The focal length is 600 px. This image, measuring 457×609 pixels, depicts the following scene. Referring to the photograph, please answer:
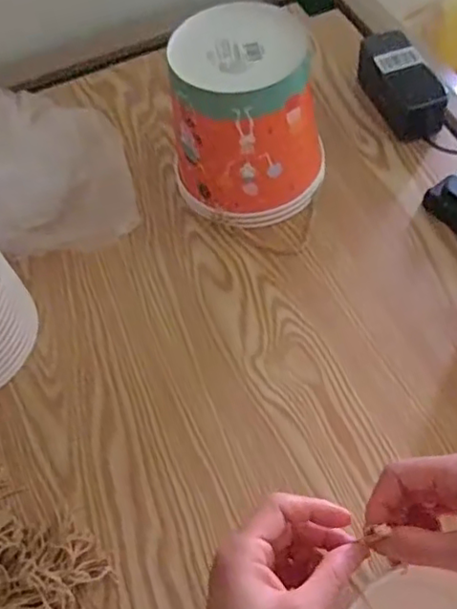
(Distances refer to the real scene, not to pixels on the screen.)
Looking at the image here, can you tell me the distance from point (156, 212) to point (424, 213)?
286 mm

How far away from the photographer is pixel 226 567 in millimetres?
299

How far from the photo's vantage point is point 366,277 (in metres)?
0.61

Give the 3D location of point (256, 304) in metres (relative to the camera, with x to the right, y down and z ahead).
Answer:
(0.028, 0.002, 0.602)

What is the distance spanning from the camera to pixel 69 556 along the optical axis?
18.08 inches

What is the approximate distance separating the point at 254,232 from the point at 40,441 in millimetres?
301

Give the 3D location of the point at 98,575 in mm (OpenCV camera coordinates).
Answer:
(-104, 216, 464)

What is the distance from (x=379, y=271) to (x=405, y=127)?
0.20m

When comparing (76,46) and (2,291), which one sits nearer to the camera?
(2,291)

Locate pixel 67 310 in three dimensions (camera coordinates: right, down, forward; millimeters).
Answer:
(-161, 8, 619)

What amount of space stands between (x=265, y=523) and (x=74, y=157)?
478mm

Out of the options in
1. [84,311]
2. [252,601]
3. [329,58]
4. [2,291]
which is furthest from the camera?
[329,58]

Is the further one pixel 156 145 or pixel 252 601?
pixel 156 145

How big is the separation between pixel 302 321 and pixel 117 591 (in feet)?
0.97

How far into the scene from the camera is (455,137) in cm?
70.0

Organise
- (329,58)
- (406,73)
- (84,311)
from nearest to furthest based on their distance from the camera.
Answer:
(84,311) → (406,73) → (329,58)

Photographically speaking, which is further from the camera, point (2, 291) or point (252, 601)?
point (2, 291)

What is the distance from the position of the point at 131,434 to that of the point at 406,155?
0.43m

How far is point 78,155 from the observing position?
0.67 meters

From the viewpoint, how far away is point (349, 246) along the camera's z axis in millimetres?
635

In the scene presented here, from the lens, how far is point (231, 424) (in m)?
0.53

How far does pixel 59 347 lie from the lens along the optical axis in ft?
1.95

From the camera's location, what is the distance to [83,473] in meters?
0.52
